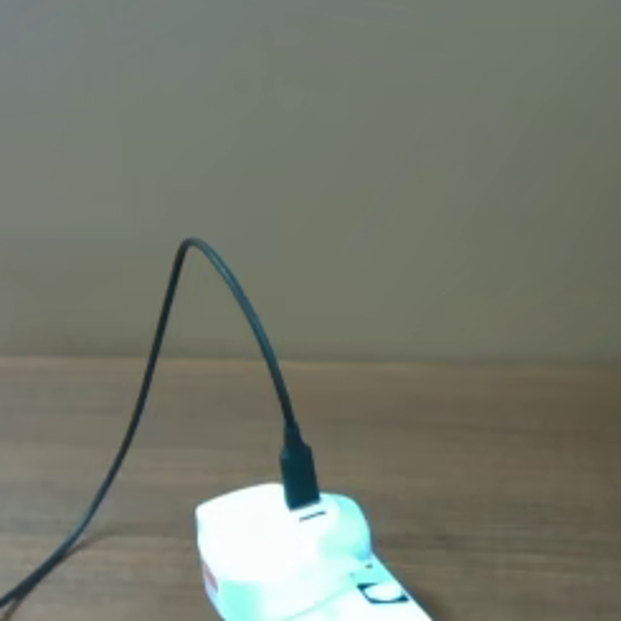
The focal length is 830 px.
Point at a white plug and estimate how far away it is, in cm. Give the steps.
Position in the image: (285, 553)
Edge pixels: (205, 574), (363, 521)
Span in pixels = sqrt((363 - 205)^2 + (574 - 521)^2) = 167 px
True span: about 6.8 cm
Distance = focal length * true span / span in pixels = 830 * 6.8 / 167 = 33.8 cm
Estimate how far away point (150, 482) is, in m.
0.481
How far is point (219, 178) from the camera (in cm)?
59.3
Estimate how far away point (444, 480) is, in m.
0.485
